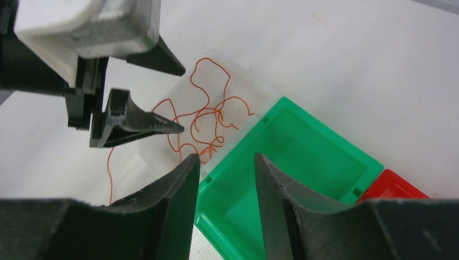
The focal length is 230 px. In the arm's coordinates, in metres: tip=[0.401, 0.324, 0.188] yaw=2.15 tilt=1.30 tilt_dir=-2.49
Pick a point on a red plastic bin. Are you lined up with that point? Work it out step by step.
Red plastic bin: pixel (389, 187)
Where the gripper would land if it went straight down: (259, 194)
Offset right in the image: about 0.125 m
Offset up in the image: about -0.009 m, ignoring height (the point only appears above the landing spot because of the viewpoint)
Image right, in the arm's axes = (cos(yaw), sin(yaw)) = (cos(2.15), sin(2.15)) = (-0.547, 0.837)
Image up, in the arm's axes = (-sin(yaw), cos(yaw)) = (-0.837, -0.547)
Move = offset right * image right + offset up * image up = 0.125 * (-0.547, 0.837) + (-0.009) * (-0.837, -0.547) = (-0.061, 0.110) m
Goal = tip + move = (0.401, 0.324) + (-0.061, 0.110) = (0.340, 0.434) m
Length of the move = sqrt((-0.061)^2 + 0.110^2) = 0.126 m
Lined up (within 0.02 m)? 0.126 >= 0.02, so no
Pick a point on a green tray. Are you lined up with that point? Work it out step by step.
Green tray: pixel (309, 151)
Where the gripper would land if it went straight down: (259, 194)
Offset right in the image: about 0.068 m
Offset up in the image: about 0.050 m
Image right, in the arm's axes = (cos(yaw), sin(yaw)) = (cos(2.15), sin(2.15)) = (-0.547, 0.837)
Image up, in the arm's axes = (-sin(yaw), cos(yaw)) = (-0.837, -0.547)
Move = offset right * image right + offset up * image up = 0.068 * (-0.547, 0.837) + 0.050 * (-0.837, -0.547) = (-0.079, 0.030) m
Goal = tip + move = (0.401, 0.324) + (-0.079, 0.030) = (0.322, 0.354) m
Length of the move = sqrt((-0.079)^2 + 0.030^2) = 0.085 m
Lined up (within 0.02 m)? 0.085 >= 0.02, so no
